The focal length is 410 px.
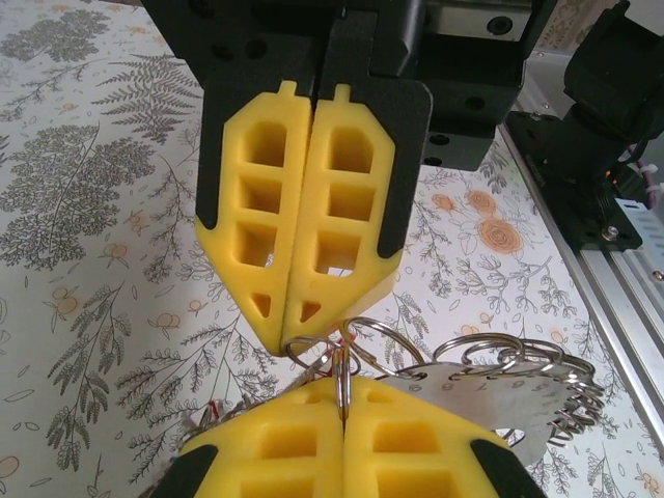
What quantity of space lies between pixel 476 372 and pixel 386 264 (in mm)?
42

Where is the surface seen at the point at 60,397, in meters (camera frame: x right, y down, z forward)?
(-0.149, 0.080, 0.217)

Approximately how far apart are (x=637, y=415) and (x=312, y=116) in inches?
11.78

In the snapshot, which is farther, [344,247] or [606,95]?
[606,95]

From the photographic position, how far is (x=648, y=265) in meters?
0.357

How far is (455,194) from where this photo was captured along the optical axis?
0.374 metres

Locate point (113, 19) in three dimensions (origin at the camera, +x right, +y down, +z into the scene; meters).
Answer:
(-0.265, -0.275, 0.477)

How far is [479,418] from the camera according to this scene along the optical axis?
0.398 ft

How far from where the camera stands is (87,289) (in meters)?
0.258

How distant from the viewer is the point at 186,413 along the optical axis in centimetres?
22.2

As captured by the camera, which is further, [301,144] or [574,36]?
[574,36]

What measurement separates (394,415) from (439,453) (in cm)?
1.1

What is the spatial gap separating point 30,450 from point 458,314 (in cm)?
26.3

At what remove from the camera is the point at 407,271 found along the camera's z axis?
309mm

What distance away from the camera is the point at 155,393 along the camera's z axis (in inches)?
8.89

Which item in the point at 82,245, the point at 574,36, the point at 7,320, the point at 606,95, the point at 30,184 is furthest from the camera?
the point at 574,36

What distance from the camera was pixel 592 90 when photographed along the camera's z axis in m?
0.334

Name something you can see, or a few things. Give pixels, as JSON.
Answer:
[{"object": "grey metal keyring", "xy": [547, 365]}]
